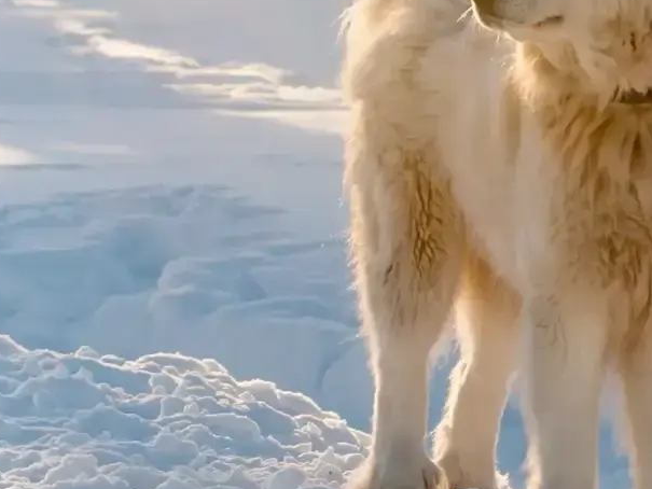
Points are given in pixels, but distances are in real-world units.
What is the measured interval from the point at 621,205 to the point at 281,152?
5348 millimetres

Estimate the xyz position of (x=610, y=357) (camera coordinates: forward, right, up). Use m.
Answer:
(4.52, 0.70, -0.28)

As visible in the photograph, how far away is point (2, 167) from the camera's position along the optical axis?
895 cm

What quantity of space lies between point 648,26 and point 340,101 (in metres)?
7.41

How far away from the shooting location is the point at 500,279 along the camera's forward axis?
17.2 ft

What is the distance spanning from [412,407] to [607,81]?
1.38 meters

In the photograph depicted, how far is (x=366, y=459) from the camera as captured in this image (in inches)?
207

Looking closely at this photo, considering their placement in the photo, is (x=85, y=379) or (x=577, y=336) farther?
(x=85, y=379)

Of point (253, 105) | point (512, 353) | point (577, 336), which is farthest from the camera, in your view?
point (253, 105)

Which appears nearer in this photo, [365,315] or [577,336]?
[577,336]

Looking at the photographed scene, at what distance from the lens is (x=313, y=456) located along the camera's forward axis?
5.45 meters

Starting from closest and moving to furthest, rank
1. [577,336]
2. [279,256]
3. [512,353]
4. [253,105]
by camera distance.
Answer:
[577,336]
[512,353]
[279,256]
[253,105]

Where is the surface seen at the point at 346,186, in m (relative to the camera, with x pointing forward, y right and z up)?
(5.45, 0.06, 0.17)

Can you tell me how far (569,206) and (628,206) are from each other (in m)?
0.14

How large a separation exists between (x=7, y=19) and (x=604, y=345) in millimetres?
11023

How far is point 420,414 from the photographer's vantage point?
17.2 ft

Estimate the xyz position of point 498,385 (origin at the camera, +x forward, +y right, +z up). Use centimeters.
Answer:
(534, 50, -41)

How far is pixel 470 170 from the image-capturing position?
15.8 feet

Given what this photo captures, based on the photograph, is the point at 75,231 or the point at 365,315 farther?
the point at 75,231

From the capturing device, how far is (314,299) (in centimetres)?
713

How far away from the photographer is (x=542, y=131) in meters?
4.34

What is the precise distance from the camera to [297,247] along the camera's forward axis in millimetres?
7643

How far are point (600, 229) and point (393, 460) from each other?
1.16m
